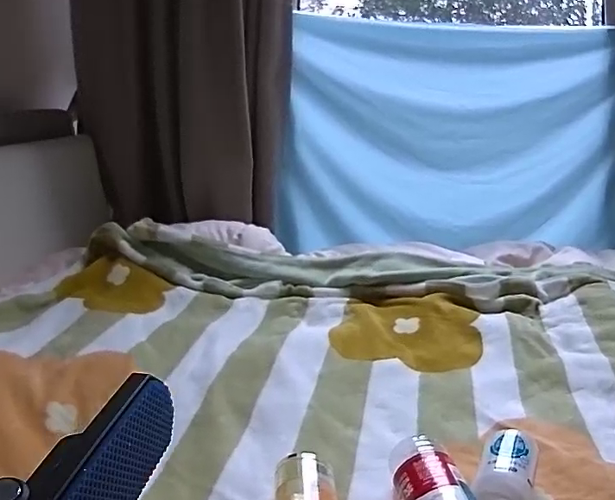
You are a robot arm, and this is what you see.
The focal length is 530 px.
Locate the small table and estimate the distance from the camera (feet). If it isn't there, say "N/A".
N/A
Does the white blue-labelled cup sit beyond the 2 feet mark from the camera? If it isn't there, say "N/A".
Nope.
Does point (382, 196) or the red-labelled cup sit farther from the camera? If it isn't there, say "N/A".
Point (382, 196).
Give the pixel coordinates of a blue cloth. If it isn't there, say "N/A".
(477, 131)
